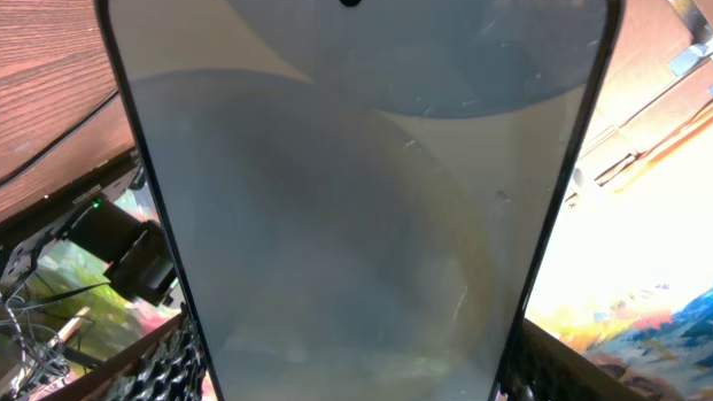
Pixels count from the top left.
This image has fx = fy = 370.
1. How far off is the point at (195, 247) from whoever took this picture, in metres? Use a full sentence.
Along the camera's viewing axis, the point at (195, 247) is 0.075 m out.
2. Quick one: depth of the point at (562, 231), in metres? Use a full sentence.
The estimated depth of the point at (562, 231) from the camera is 1.043 m.
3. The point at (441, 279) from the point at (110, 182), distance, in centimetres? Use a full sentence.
As the crow flies, the point at (441, 279) to the point at (110, 182) is 51.0 cm.
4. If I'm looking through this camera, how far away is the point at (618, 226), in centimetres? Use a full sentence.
In this image, the depth of the point at (618, 226) is roughly 101.5 cm.
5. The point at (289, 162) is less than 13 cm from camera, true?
Yes.
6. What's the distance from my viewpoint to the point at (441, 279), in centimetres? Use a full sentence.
The point at (441, 279) is at a depth of 7.6 cm.
